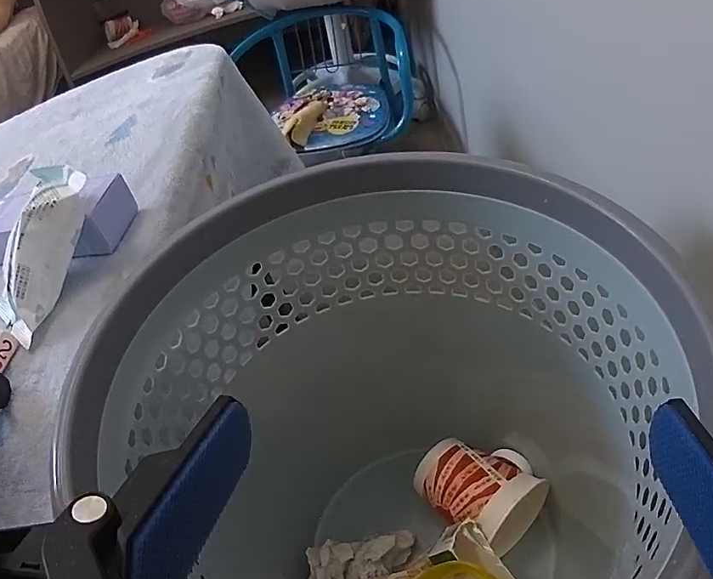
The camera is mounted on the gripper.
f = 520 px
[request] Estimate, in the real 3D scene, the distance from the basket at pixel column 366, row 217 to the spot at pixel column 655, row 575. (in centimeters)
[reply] About 22.1 cm apart.
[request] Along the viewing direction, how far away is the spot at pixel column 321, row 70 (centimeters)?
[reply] Maybe 115.3 cm.
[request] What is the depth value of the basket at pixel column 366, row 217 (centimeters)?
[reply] I'd say 28.2 cm.
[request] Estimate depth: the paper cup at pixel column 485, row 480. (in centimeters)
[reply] 33.6 cm or so.
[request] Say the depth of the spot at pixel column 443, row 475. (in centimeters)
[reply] 35.4 cm or so.
